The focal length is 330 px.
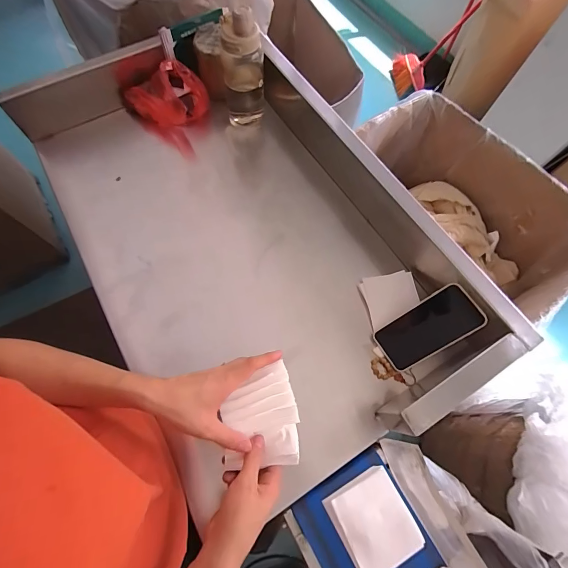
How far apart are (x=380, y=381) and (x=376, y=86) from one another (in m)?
2.141

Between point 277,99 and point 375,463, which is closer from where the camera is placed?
point 375,463

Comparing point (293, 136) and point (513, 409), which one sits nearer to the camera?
point (293, 136)

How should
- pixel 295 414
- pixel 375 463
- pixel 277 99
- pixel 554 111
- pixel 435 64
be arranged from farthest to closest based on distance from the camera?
pixel 435 64
pixel 554 111
pixel 277 99
pixel 375 463
pixel 295 414

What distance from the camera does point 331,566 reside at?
447 mm

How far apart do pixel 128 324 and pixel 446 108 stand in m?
0.945

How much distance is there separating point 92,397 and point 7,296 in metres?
1.269

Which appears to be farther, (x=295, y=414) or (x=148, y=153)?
(x=148, y=153)

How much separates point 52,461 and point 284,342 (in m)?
0.350

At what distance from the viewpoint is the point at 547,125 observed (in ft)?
4.361

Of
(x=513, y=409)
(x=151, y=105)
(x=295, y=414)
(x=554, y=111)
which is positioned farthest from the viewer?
(x=554, y=111)

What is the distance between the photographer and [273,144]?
704 mm

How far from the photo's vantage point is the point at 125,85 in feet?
2.313

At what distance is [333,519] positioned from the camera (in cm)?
45.6

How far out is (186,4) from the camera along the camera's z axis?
2.227ft

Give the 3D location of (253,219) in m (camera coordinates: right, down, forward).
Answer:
(-0.060, -0.128, 0.629)

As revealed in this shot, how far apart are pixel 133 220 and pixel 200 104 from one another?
299 mm

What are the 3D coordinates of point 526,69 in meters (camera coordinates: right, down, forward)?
(0.943, -0.839, 1.272)

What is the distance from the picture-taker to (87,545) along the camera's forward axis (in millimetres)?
243

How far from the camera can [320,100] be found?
60.3 centimetres

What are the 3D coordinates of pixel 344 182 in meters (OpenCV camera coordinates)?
(0.125, -0.214, 0.677)

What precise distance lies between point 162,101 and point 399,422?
2.453 ft

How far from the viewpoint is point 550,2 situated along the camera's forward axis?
45.35 inches
